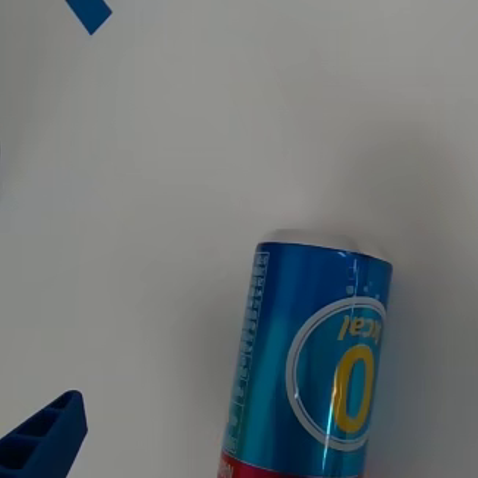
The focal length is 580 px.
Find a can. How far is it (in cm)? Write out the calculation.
Location: (308, 425)
Edge pixels: (225, 434), (366, 456)
Size in pixels = sqrt((366 - 225)^2 + (456 - 434)^2) = 143 px
True size: about 4.9 cm
Depth = focal length * true size / size in pixels = 580 * 4.9 / 143 = 19.9 cm
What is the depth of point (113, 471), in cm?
26.9
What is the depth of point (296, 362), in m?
0.19
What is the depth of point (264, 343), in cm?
19.7
